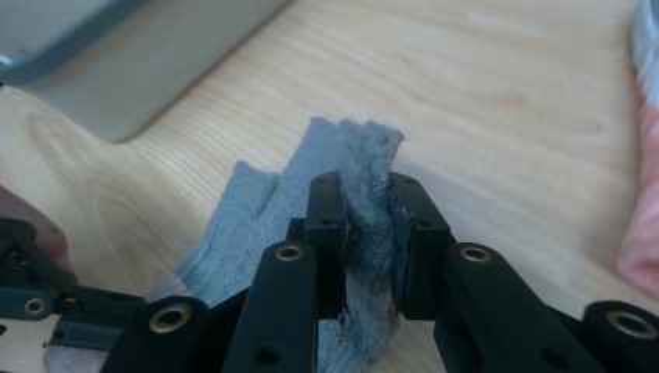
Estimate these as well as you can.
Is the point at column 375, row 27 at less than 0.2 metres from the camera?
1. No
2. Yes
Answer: 1.
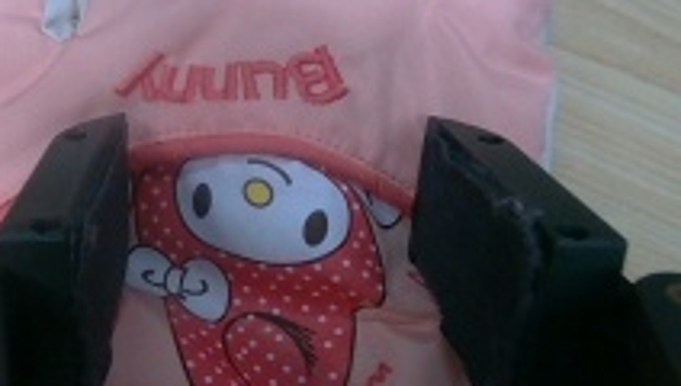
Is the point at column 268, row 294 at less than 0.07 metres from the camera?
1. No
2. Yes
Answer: 1.
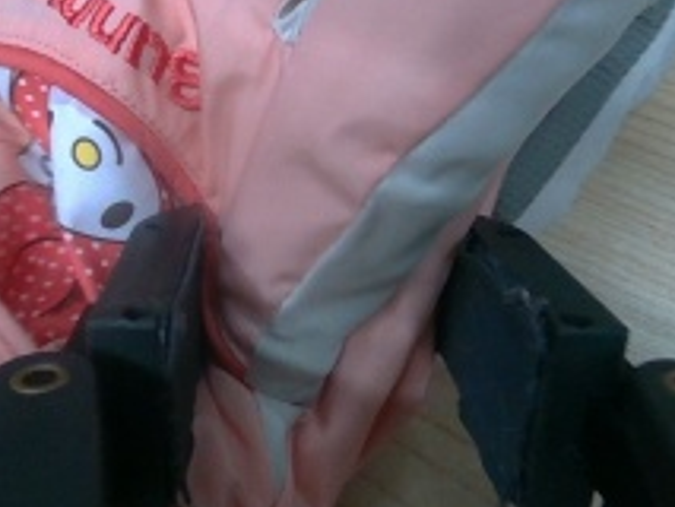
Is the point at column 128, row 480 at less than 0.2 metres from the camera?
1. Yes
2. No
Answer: 1.
